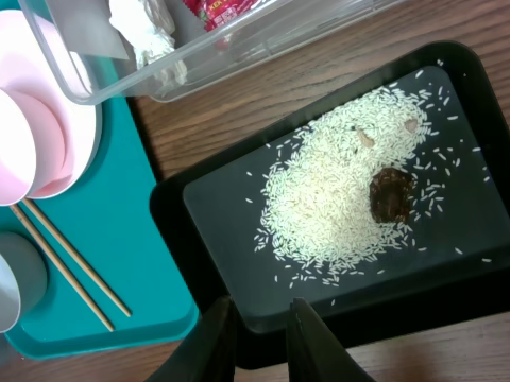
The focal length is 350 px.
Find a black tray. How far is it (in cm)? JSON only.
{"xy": [440, 288], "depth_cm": 27.8}
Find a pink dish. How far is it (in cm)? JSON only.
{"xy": [3, 139], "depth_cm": 37.5}
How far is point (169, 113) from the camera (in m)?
0.32
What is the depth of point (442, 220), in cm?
26.8
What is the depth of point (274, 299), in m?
0.33
